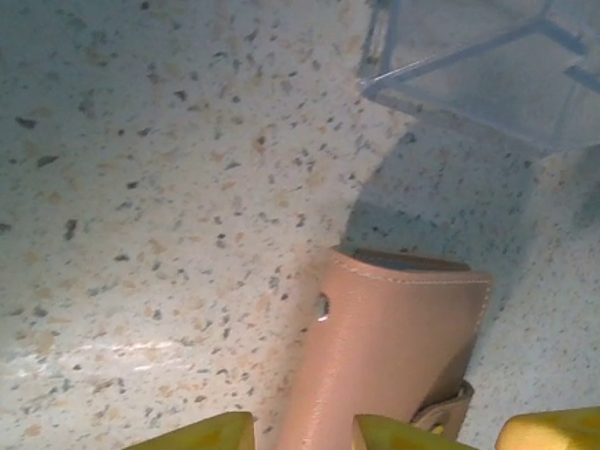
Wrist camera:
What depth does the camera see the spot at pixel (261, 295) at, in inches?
about 5.5 inches
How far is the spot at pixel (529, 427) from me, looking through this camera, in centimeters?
about 17.8 centimeters
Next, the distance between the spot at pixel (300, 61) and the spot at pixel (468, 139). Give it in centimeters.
about 7.6 centimeters
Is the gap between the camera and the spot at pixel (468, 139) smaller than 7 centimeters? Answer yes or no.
no
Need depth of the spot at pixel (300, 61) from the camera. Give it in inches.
about 5.1 inches
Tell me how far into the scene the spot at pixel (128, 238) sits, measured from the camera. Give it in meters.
about 0.114 meters
